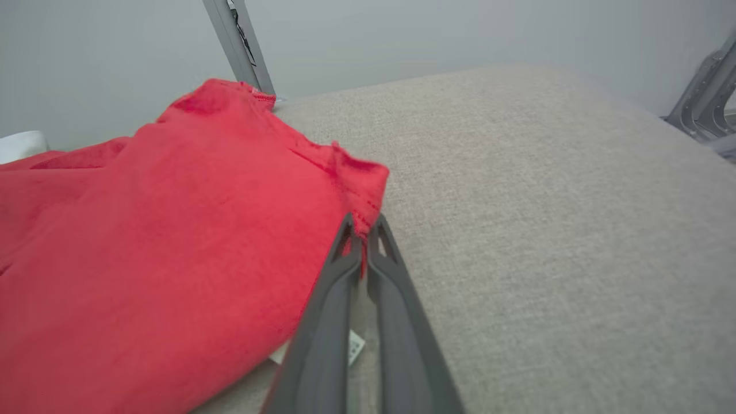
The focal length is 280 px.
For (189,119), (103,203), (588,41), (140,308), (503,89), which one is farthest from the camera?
(588,41)

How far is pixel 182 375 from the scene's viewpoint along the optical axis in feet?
0.352

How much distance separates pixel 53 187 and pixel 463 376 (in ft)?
0.897

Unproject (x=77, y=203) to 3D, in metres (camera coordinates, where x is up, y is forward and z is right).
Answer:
(0.000, 0.173, -0.188)

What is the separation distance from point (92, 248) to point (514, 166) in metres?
0.256

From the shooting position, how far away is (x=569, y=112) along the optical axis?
0.225 meters

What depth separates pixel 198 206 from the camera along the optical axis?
16.4 cm

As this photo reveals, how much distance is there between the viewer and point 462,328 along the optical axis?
11.7cm

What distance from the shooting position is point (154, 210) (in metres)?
0.163

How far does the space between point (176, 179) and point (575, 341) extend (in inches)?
8.94

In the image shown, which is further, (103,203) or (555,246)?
(103,203)

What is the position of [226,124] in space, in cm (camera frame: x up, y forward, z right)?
(6.2, 21.7, -10.9)

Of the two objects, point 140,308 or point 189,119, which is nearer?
point 140,308

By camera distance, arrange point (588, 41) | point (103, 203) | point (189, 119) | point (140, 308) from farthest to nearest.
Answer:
point (588, 41), point (189, 119), point (103, 203), point (140, 308)

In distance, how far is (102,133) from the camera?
57.6 centimetres

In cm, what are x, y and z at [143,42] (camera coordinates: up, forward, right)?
(28.2, 47.4, -39.3)

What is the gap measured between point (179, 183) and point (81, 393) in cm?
11.3

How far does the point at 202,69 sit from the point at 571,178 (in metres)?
0.604

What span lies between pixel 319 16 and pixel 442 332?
538 millimetres

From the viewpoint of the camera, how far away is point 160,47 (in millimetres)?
483

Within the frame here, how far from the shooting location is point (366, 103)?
0.270m

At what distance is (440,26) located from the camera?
0.512 metres

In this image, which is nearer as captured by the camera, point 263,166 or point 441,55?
point 263,166
